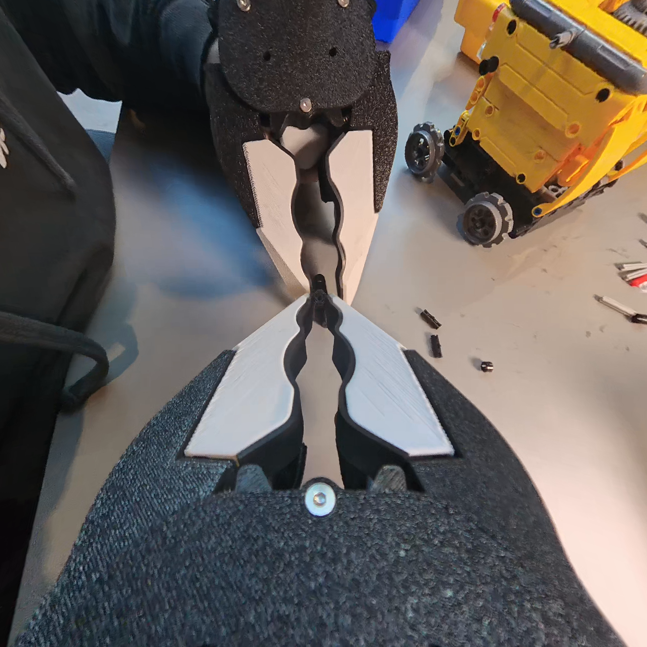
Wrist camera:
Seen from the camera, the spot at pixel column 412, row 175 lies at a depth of 24 centimetres.
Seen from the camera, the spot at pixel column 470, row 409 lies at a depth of 7 centimetres.
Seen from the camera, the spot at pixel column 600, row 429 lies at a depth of 17 centimetres.
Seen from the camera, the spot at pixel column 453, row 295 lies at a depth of 20 centimetres.
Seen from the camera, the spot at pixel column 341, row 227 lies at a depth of 15 centimetres.
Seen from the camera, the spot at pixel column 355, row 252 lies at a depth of 16 centimetres.
